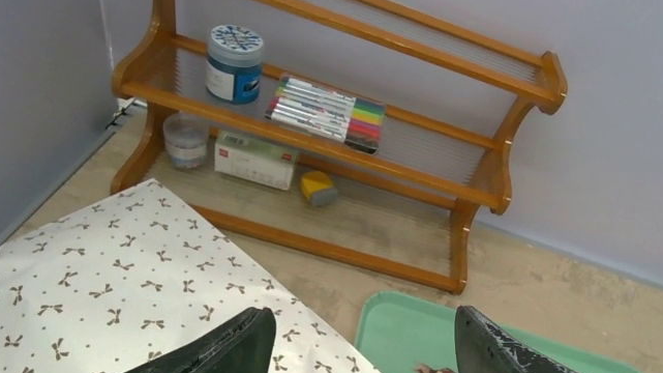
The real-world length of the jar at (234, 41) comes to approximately 88 mm.
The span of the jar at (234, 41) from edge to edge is 61 mm.
